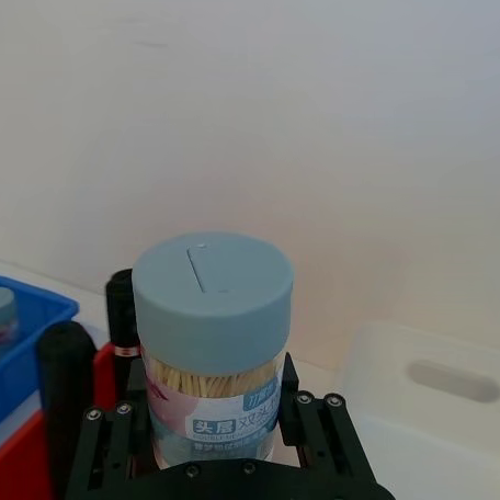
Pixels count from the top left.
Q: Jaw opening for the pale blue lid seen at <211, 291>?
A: 42 millimetres
